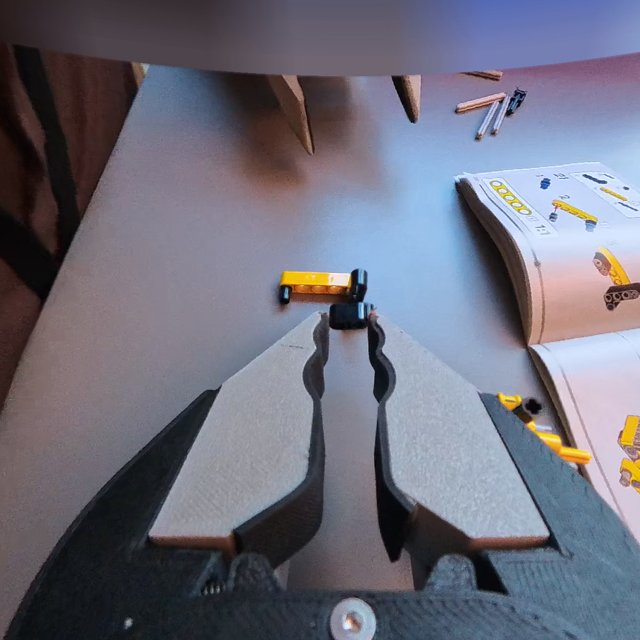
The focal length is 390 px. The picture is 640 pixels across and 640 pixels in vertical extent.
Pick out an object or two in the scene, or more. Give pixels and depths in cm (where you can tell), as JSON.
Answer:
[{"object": "open instruction booklet", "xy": [591, 271], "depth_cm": 17.8}, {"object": "yellow partial assembly", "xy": [541, 435]}, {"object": "yellow beam", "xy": [318, 283], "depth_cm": 19.5}, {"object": "grey table", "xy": [196, 215], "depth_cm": 23.3}]

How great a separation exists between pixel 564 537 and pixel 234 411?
68mm

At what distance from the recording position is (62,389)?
0.591 ft

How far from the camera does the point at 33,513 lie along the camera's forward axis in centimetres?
15.3

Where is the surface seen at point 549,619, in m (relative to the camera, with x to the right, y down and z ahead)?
(0.030, 0.039, 0.045)

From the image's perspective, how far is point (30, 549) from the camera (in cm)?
14.6

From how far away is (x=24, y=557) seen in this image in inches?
5.71

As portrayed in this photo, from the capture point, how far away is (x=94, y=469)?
6.35 inches

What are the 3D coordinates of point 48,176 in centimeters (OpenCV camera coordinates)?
(-13.2, -6.9, 21.3)

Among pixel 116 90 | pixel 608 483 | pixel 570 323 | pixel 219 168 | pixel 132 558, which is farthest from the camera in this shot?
pixel 116 90

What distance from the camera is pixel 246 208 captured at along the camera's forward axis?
235mm

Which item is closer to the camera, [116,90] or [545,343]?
[545,343]

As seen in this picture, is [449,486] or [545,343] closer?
[449,486]

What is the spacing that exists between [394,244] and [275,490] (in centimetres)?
17.3

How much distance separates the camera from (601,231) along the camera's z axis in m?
0.188

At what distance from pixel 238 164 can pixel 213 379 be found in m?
0.143

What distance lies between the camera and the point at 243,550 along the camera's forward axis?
6.2cm

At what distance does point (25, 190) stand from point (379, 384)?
192 millimetres
